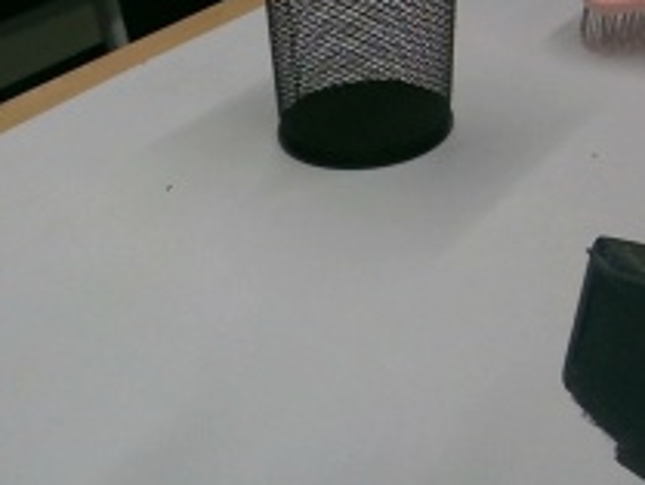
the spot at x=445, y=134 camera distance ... 0.327 m
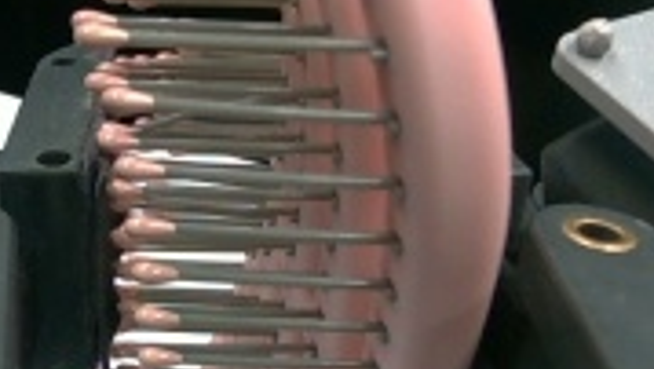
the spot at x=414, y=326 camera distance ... 0.082 m
